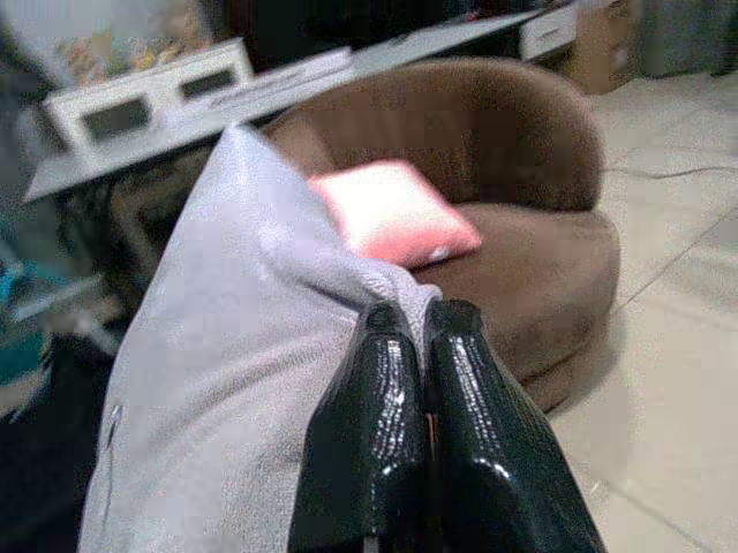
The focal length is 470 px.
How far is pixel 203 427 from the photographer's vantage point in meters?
0.11

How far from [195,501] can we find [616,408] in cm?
106.2

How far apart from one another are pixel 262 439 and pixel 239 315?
2.04 inches

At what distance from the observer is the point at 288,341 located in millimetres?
123

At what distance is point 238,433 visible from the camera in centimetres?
10.3

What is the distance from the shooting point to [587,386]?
1046mm

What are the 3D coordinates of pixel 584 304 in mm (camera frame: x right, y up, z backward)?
(378, -54, -845)

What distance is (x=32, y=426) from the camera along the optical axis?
106.3 cm

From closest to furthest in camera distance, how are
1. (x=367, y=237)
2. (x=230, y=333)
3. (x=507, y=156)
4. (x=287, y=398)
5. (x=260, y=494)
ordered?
1. (x=260, y=494)
2. (x=287, y=398)
3. (x=230, y=333)
4. (x=367, y=237)
5. (x=507, y=156)

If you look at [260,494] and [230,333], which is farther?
[230,333]

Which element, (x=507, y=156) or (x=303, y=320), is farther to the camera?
(x=507, y=156)

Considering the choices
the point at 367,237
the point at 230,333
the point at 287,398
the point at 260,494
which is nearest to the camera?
the point at 260,494

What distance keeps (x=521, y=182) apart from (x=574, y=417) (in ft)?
1.70

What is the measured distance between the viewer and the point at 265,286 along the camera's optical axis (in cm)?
14.6

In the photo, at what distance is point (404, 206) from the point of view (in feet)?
3.00

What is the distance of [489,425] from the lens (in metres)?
0.06

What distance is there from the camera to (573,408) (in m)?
1.00

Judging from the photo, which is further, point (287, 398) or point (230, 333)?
point (230, 333)

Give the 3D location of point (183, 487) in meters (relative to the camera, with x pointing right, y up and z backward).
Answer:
(-0.040, -0.045, -0.100)

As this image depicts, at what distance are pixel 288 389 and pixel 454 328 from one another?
4.8 cm

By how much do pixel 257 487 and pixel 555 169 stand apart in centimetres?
101.8

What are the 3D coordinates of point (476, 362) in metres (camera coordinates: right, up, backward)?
(0.016, -0.013, -0.072)

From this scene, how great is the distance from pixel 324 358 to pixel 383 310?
3.2cm
